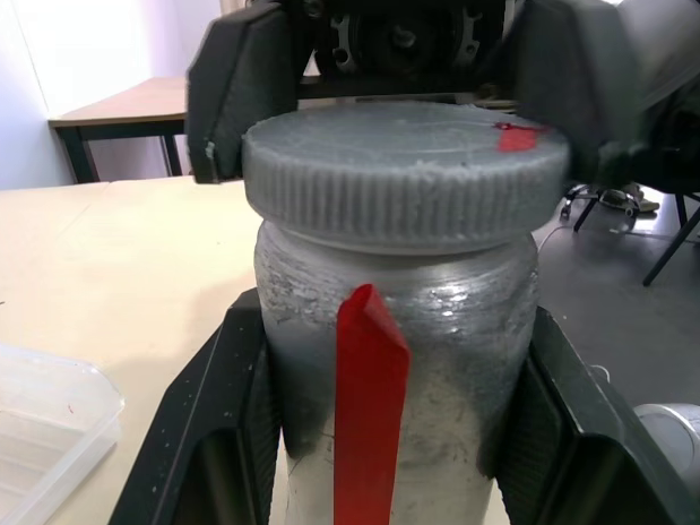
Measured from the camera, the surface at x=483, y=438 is 6.9 centimetres away.
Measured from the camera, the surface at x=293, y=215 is 5.8 centimetres away.
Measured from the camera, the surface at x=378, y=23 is 11.4 centimetres away.
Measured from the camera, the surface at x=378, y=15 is 11.3 centimetres away.
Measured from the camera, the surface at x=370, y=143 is 6.2 centimetres away.
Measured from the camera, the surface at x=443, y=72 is 11.8 centimetres away.
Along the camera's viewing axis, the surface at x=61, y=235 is 49.6 centimetres out.
